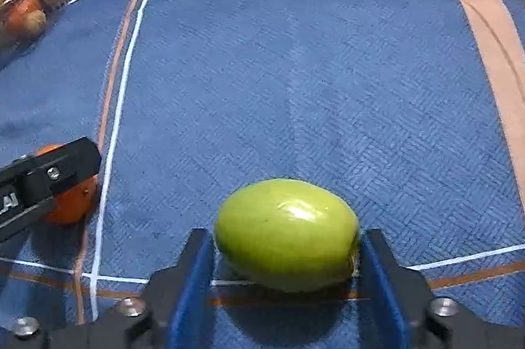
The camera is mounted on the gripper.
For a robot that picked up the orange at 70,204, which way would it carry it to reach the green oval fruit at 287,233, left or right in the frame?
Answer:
right
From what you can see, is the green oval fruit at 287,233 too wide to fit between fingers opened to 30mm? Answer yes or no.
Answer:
yes
